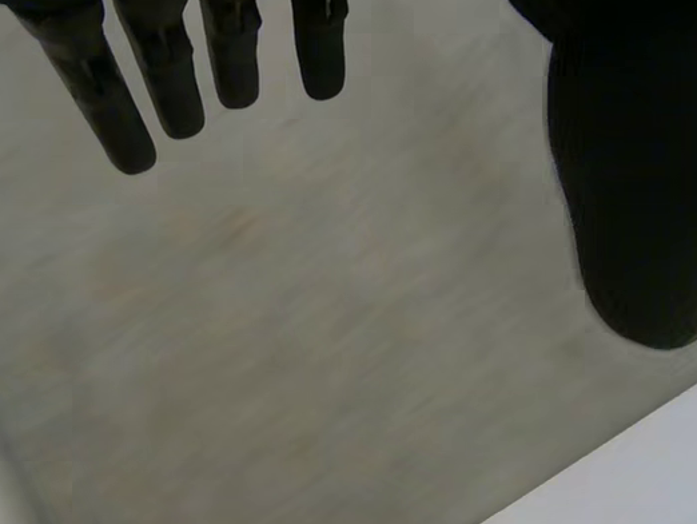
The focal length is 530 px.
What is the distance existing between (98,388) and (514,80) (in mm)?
576

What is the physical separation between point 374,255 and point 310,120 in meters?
0.17

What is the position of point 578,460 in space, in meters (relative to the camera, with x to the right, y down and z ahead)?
(0.253, 0.218, 0.576)

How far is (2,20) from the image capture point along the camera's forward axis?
558mm

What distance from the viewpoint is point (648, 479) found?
48.1 cm

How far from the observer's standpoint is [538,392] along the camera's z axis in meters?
0.59

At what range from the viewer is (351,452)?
1.809 ft

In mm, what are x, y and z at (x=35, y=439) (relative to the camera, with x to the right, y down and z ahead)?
(-316, 178, 510)

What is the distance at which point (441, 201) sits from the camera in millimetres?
597

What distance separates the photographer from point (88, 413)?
20.44 inches

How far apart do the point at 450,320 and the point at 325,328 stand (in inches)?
5.49

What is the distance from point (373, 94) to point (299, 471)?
421 mm

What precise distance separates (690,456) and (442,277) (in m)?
0.28

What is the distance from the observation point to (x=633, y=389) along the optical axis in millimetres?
603

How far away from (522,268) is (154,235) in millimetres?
408

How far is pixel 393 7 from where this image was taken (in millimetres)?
616

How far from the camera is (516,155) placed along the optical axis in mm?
615

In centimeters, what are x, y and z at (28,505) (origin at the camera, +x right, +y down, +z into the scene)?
(-31.2, 23.8, 49.1)
